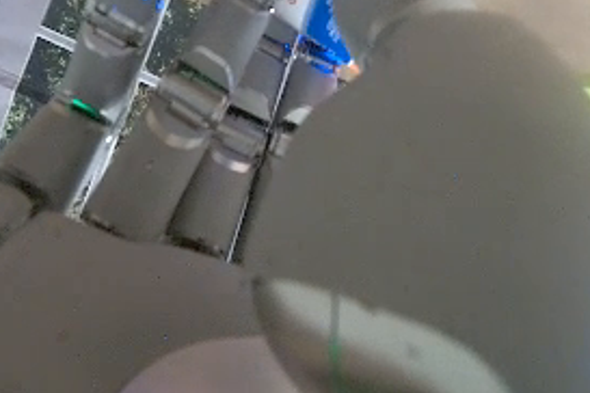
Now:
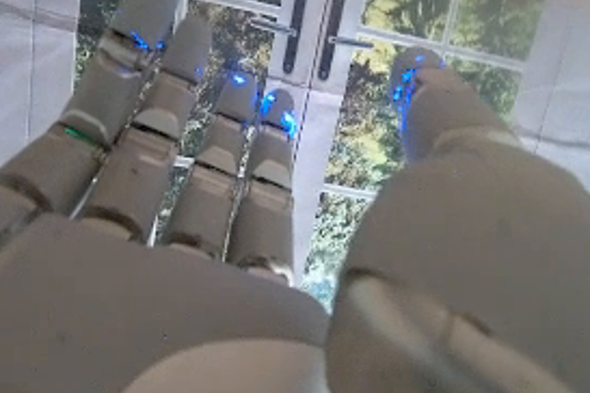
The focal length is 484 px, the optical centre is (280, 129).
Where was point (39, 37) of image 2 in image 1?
out of view
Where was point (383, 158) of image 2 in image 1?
hidden
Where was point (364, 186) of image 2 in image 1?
hidden
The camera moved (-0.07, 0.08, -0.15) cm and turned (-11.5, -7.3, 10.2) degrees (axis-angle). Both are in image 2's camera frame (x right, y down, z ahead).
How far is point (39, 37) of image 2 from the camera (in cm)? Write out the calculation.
Same point in image 1: out of view, so can't triangulate
Depth by eye ≈ 55.6 cm
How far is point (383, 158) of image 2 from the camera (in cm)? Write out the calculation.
Same point in image 1: hidden, so can't triangulate
Depth by eye ≈ 62.9 cm
